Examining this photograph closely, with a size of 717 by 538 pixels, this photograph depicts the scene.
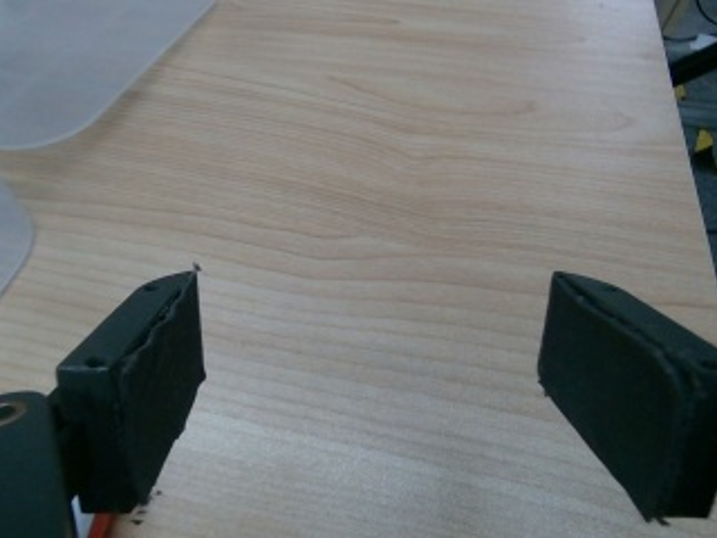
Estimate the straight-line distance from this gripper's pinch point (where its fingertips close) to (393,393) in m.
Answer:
0.05

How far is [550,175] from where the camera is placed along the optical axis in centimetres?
20.2

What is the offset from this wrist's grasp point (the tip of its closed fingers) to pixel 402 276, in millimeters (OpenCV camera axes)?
(13, -6, 61)

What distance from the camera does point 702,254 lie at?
18.1 cm

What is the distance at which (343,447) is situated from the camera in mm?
140

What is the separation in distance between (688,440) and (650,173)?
0.546 feet

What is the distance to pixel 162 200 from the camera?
0.630ft

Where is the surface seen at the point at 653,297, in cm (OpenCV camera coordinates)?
(10.0, 1.0, 17.1)

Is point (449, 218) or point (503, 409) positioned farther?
point (449, 218)

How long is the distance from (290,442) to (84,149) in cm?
16.1

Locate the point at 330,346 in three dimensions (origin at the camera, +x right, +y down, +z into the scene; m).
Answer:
(-0.009, 0.025, 0.158)

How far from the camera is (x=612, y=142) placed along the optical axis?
214 millimetres

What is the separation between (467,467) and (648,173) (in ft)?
0.47

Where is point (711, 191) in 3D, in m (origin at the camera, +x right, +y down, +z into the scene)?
(0.594, -0.130, 0.855)

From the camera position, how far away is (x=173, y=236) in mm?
182

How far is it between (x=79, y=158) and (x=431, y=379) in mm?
176

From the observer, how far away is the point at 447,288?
171mm

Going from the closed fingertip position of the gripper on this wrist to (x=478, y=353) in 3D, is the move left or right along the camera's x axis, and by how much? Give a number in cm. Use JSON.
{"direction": "right", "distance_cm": 3.6}

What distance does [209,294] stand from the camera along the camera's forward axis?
6.61 inches

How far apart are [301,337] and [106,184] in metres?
0.11

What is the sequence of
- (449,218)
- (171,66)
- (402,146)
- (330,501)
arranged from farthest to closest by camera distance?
1. (171,66)
2. (402,146)
3. (449,218)
4. (330,501)

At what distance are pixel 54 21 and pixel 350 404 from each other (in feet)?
0.91

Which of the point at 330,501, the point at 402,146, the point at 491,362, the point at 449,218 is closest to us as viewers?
the point at 330,501

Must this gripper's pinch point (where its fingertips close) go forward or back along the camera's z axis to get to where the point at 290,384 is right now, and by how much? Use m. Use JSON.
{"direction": "forward", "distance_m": 0.038}

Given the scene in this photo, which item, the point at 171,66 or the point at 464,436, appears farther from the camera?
the point at 171,66

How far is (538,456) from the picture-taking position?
140 millimetres

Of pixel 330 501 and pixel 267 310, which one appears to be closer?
pixel 330 501
